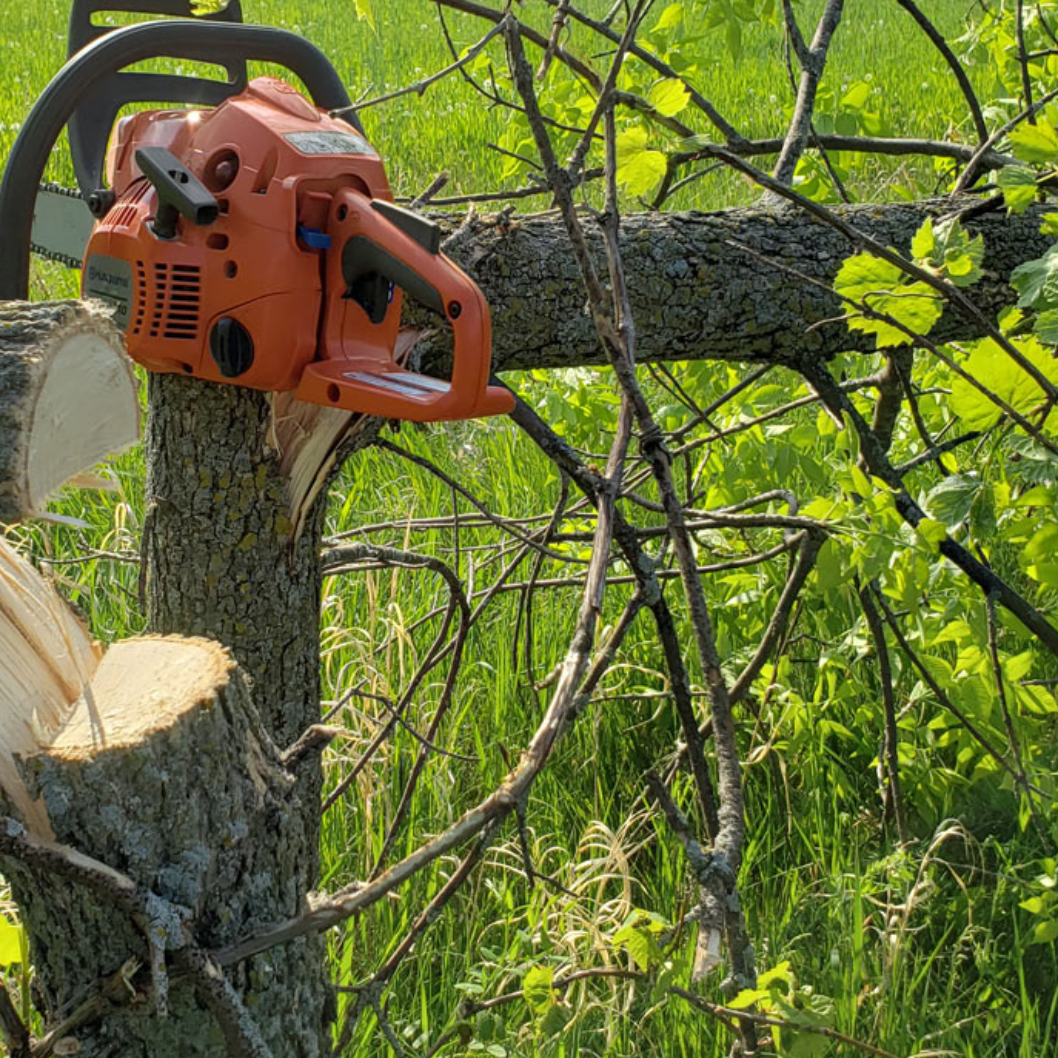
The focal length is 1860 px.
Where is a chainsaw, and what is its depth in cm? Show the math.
Pixel: (233, 213)
Edges: (54, 77), (492, 413)
Size in the image = sqrt((492 - 54)^2 + (413 - 77)^2) = 552 px
Actual size: about 32.2 cm
Distance = focal length * actual size / size in the image = 1860 * 32.2 / 552 = 108.5 cm
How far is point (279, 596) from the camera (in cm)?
110.3
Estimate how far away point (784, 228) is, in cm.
112.8
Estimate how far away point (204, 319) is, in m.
1.079
